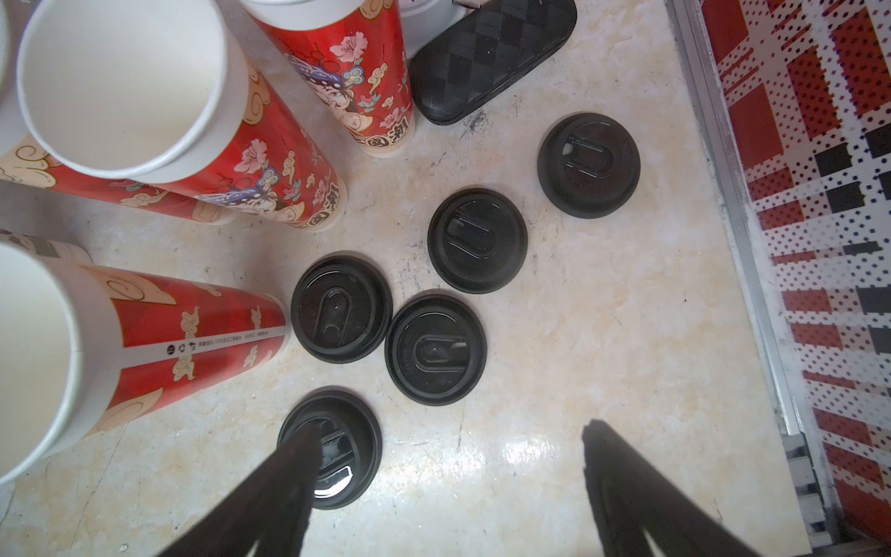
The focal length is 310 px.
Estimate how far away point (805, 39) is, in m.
0.262
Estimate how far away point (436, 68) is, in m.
0.266
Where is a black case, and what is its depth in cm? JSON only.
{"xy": [487, 51], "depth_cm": 26.5}
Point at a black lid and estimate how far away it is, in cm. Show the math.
Position in the image: (589, 157)
Opposite edges: (544, 143), (634, 188)
Span in the image = √((634 - 544)² + (188 - 143)²) = 101 px
Real span ≈ 8.7 cm
Distance from the camera = focal length × real span / span in the image = 310 × 8.7 / 101 = 26.7 cm
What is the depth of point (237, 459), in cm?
27.5
